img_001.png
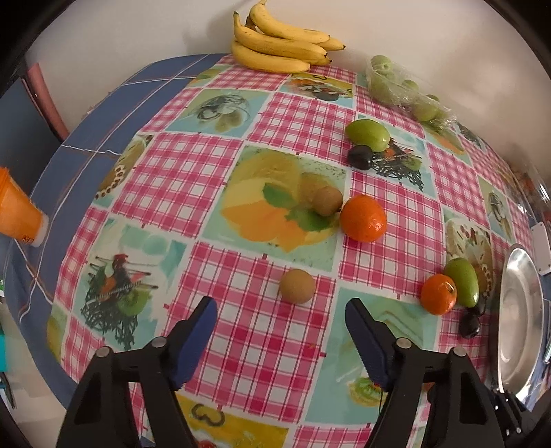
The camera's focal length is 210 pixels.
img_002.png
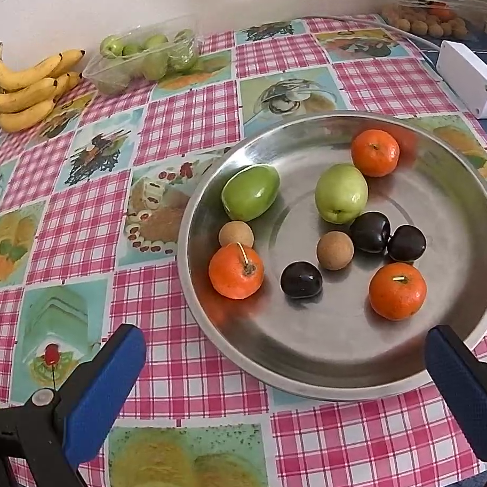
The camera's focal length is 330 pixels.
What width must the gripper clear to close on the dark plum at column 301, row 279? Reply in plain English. That'd be about 1.1 inches.
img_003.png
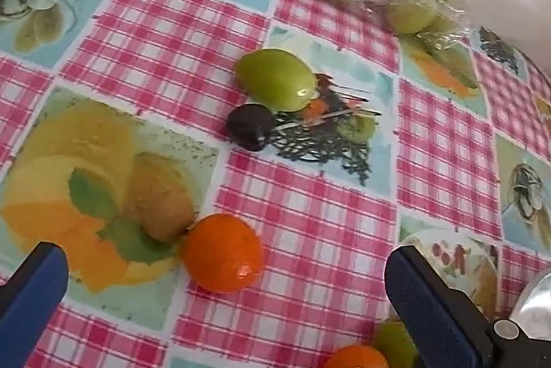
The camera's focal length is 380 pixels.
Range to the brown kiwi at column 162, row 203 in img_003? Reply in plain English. Somewhere near 7.5 inches.
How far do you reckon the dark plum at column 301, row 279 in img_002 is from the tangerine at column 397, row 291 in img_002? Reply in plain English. Roughly 2.4 inches.
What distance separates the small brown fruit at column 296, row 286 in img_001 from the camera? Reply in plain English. About 5.7 inches from the camera.
